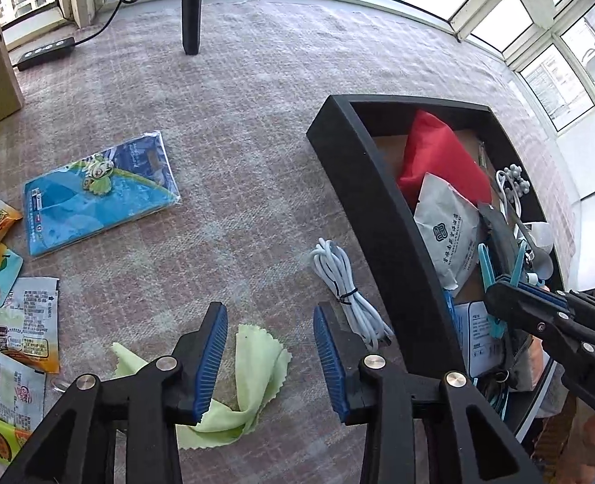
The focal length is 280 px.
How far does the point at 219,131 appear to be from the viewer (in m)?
0.185

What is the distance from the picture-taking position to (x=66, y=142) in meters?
0.139

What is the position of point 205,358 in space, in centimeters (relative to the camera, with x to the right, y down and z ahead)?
(-2.9, 3.7, 8.0)

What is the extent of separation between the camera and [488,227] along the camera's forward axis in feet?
0.637

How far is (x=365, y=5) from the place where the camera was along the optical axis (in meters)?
0.364

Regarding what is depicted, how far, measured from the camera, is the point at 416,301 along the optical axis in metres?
0.164

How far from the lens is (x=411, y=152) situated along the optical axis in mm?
211

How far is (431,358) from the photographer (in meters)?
0.162

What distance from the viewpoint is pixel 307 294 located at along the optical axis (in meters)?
0.174

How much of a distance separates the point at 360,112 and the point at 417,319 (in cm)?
15.3

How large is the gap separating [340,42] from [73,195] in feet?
1.089

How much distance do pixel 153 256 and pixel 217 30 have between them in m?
0.239

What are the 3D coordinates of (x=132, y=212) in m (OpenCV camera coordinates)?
(-0.096, -0.017, 0.142)

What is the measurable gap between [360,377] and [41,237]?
0.599ft

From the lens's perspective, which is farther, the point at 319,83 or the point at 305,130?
the point at 319,83

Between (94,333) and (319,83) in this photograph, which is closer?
(94,333)

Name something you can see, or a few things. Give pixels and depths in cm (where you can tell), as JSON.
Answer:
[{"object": "coiled white cable", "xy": [343, 287]}, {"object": "blue packet", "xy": [102, 192], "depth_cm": 13.6}, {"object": "crumpled pale green cloth", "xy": [251, 386], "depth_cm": 12.9}, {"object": "tray", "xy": [366, 182], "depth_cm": 17.4}]

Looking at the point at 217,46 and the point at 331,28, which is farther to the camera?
the point at 331,28
